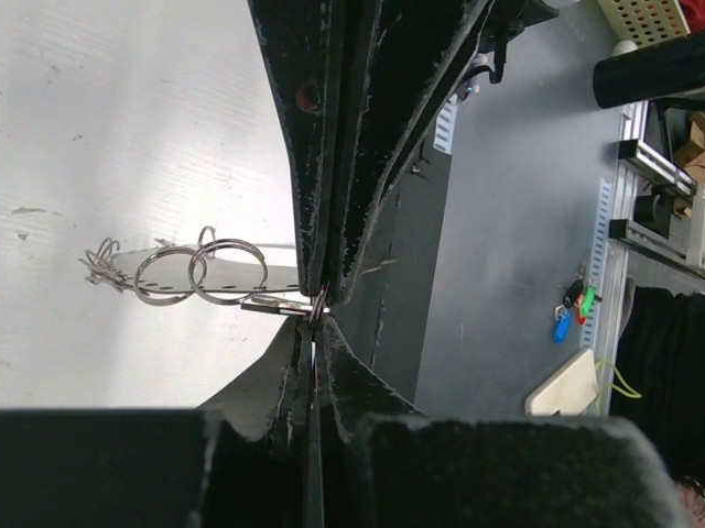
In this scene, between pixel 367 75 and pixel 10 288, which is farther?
pixel 10 288

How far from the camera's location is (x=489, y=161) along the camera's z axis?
56.0cm

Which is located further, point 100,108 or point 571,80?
point 571,80

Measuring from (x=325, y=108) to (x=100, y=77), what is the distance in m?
0.285

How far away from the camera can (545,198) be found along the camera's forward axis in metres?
0.639

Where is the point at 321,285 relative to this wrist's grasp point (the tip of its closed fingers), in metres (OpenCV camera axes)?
(0.004, -0.015, -0.033)

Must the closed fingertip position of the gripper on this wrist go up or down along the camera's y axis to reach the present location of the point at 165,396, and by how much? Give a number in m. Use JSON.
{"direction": "down", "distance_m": 0.076}

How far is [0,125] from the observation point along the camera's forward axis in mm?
268

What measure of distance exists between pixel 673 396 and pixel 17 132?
1029 mm

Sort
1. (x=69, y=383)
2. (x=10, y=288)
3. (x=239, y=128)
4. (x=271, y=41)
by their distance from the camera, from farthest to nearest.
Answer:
(x=239, y=128)
(x=69, y=383)
(x=10, y=288)
(x=271, y=41)

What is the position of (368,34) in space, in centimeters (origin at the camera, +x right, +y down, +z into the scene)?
(0.2, -3.7, 7.7)

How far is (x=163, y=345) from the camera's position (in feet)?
1.095

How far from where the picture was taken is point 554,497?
31mm

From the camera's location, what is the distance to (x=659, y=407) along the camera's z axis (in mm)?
880

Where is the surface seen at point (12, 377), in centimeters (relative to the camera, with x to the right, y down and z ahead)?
(-20.9, 7.0, 27.6)

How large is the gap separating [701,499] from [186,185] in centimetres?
103.3

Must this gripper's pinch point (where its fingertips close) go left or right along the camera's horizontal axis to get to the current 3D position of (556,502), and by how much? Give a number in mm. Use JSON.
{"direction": "right", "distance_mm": 25}

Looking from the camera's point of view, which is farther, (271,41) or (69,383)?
(69,383)

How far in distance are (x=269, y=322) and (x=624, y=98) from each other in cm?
62.0

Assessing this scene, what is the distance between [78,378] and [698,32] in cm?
79.1

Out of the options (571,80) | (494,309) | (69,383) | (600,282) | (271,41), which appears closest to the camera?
(271,41)

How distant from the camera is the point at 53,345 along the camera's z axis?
289 millimetres

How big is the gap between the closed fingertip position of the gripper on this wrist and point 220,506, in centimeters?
11.1

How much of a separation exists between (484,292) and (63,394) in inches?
17.14

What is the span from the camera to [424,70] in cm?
7.9

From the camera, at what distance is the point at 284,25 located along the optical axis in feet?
0.255

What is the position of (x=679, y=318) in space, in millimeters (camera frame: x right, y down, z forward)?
(615, 103, 937)
